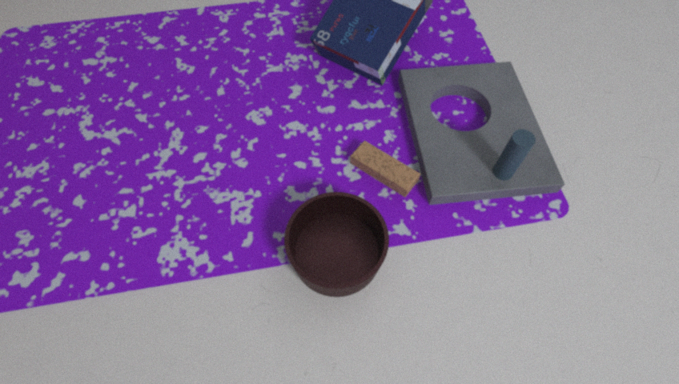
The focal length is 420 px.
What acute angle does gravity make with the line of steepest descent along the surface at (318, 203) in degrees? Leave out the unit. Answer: 6
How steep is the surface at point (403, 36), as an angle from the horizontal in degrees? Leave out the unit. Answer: 89
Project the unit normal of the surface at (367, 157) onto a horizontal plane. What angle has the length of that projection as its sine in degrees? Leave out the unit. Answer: 0
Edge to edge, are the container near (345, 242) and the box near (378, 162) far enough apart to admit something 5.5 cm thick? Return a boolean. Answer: False
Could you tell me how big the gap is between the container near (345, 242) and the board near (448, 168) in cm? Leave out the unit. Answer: 4.7
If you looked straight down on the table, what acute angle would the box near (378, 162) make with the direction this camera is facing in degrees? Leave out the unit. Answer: 54
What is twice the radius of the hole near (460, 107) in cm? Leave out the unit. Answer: 5.0
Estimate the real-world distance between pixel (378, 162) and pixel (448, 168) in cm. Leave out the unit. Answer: 5.3
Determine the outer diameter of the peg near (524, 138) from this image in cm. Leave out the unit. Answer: 1.5
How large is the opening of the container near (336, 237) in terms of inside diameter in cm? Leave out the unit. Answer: 6.2
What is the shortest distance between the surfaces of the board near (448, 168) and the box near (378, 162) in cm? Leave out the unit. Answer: 0.4
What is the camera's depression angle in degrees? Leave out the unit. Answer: 60
